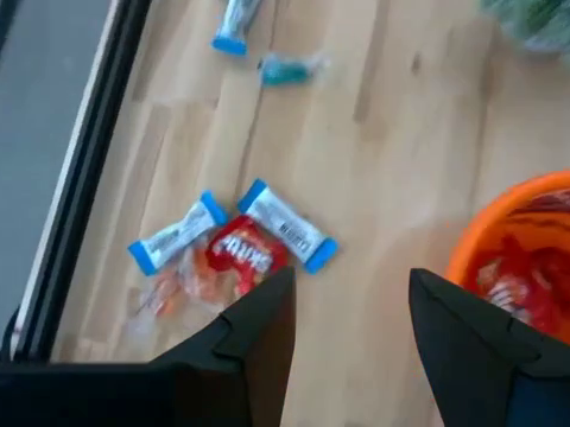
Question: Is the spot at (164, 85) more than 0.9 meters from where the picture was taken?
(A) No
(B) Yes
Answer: (A)

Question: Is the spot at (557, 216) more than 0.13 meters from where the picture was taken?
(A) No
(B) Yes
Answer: (B)

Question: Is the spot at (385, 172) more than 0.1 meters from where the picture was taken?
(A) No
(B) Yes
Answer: (B)

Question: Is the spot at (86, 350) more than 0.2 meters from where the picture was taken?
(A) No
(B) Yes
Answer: (B)

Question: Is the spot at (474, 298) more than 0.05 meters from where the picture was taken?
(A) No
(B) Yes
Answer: (B)

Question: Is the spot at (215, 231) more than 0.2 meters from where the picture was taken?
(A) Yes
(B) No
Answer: (A)

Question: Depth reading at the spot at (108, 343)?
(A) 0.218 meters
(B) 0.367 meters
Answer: (B)

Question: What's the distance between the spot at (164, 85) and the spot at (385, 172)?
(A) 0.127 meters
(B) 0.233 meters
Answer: (B)

